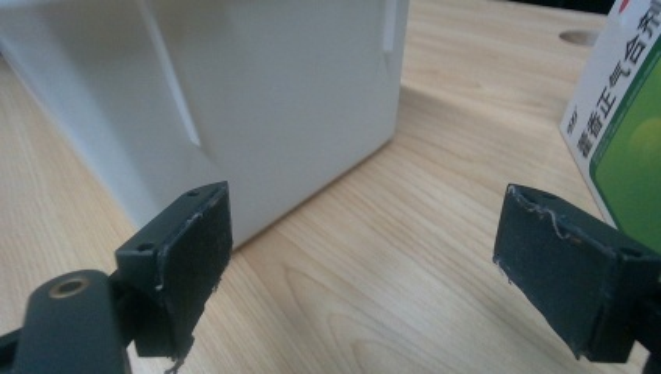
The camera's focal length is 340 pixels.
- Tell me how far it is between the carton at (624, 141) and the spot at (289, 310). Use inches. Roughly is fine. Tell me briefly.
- Looks like 7 in.
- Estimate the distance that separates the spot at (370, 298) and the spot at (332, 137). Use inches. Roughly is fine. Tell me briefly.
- 3 in or so.
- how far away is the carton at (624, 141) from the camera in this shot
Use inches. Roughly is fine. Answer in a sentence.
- I'd say 6 in.
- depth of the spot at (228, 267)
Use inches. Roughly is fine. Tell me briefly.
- Around 6 in.
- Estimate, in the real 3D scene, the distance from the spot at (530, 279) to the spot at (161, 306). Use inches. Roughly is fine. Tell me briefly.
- Close to 3 in.
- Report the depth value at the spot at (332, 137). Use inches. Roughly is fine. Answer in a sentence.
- I'd say 7 in.
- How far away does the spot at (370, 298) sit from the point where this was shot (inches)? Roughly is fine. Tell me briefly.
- About 6 in.
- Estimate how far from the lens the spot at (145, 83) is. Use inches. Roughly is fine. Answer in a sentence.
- The depth is 4 in.
